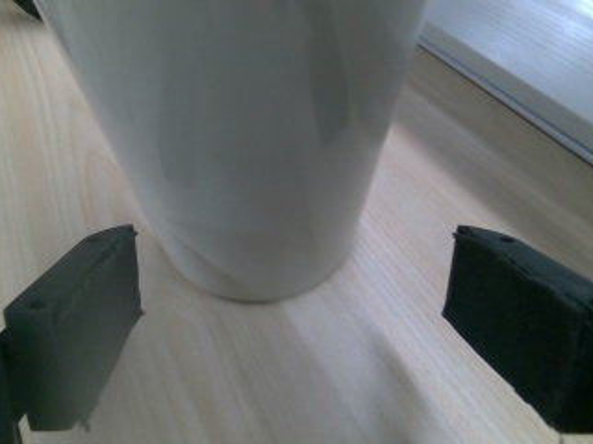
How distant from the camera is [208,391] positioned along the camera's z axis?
125mm

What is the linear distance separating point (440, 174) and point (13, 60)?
9.63 inches

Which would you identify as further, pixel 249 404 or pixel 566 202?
pixel 566 202

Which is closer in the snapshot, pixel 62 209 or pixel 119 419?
pixel 119 419

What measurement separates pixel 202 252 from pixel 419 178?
0.101 metres

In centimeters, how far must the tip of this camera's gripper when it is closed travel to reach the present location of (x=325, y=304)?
4.0

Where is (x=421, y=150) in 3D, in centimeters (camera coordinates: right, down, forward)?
(5.5, -3.2, 18.5)

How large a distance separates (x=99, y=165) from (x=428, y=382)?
16.0 centimetres

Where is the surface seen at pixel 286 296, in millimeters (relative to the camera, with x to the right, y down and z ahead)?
(-4, 26, 142)

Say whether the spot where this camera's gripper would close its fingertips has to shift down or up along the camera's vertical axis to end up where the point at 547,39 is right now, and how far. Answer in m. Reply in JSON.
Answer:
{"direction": "up", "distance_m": 0.094}

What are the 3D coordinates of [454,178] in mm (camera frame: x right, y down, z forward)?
(66, -18, 176)

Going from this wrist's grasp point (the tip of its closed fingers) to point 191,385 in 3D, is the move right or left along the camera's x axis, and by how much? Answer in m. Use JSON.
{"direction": "left", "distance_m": 0.031}

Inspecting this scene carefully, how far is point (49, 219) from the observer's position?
160 mm

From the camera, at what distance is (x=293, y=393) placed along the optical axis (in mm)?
126

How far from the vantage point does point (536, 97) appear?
0.604 feet

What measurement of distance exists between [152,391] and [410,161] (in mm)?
137

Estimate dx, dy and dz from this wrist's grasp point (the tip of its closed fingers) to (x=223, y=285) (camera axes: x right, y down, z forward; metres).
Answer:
(-0.022, 0.015, 0.021)

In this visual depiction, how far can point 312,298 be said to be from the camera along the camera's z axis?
0.144 metres

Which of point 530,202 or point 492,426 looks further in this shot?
point 530,202

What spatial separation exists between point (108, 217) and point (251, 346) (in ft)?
0.269

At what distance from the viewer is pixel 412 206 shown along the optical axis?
6.59 inches

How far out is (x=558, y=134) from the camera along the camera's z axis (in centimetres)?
18.3

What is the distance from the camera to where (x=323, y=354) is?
133 millimetres

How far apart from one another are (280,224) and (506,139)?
5.18 inches

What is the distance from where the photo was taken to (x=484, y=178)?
0.578 feet
